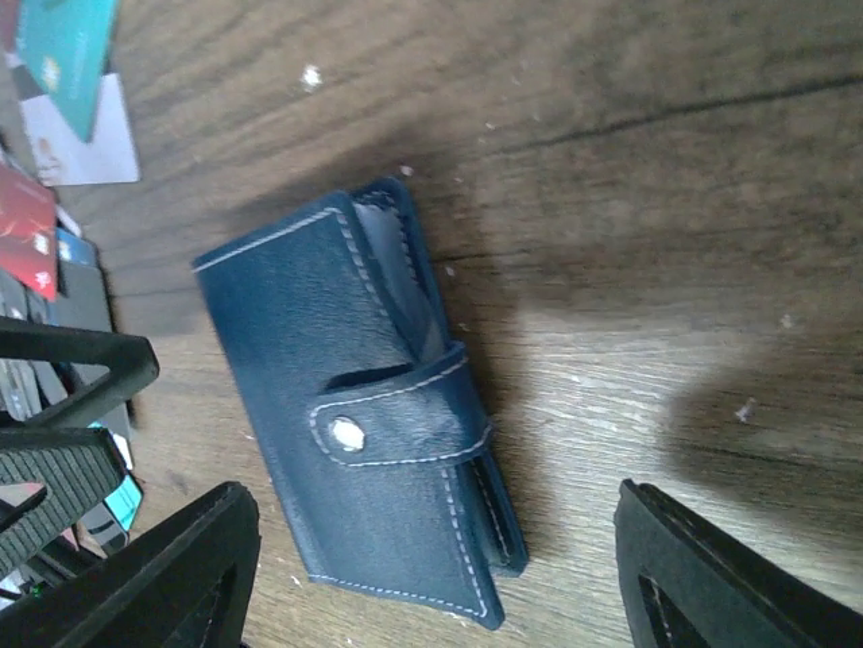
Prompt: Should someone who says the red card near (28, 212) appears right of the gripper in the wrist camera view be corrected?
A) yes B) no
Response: A

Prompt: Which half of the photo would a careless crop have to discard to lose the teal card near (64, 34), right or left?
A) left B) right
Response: A

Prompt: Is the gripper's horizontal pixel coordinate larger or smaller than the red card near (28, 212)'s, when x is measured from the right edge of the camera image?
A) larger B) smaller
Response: B

